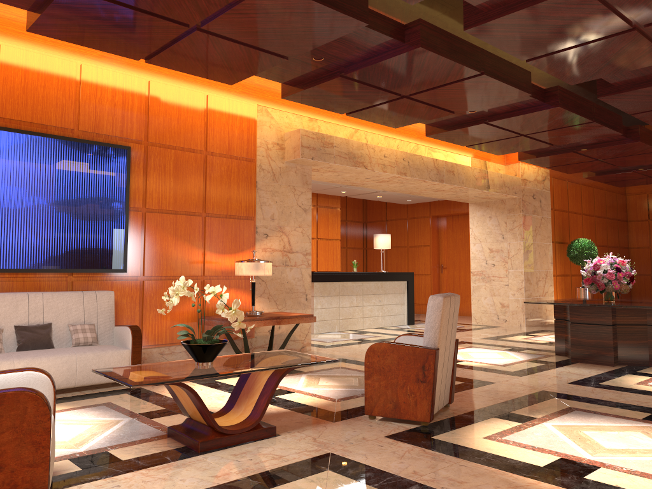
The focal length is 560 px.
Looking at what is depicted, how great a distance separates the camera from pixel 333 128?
890cm

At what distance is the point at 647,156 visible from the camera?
10445mm

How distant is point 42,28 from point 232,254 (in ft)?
11.4

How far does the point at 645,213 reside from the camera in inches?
652

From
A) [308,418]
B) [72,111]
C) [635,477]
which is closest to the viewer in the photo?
[635,477]

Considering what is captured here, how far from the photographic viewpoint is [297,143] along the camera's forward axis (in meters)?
7.98

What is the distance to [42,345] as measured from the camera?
539cm

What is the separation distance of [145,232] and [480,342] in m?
5.58

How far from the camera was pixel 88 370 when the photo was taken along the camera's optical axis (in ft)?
17.6

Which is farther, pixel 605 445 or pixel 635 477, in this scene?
pixel 605 445

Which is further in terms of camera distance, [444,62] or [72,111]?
[72,111]

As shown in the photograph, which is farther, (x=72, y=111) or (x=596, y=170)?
(x=596, y=170)

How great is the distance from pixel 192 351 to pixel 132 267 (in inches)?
118

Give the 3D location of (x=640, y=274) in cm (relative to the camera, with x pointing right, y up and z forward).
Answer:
(923, -153, 1657)

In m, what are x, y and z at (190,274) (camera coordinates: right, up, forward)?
(-1.68, -0.65, 6.99)

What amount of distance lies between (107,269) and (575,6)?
5.26 metres

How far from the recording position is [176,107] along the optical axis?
7.02 metres

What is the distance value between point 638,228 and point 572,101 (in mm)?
10985

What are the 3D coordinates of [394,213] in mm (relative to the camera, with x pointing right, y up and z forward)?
(1989, 242, 16394)

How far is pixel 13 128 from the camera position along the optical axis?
5.70 meters

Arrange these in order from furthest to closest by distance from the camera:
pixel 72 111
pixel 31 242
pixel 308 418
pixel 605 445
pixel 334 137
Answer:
pixel 334 137 → pixel 72 111 → pixel 31 242 → pixel 308 418 → pixel 605 445

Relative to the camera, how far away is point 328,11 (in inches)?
183

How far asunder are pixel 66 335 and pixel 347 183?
567 centimetres
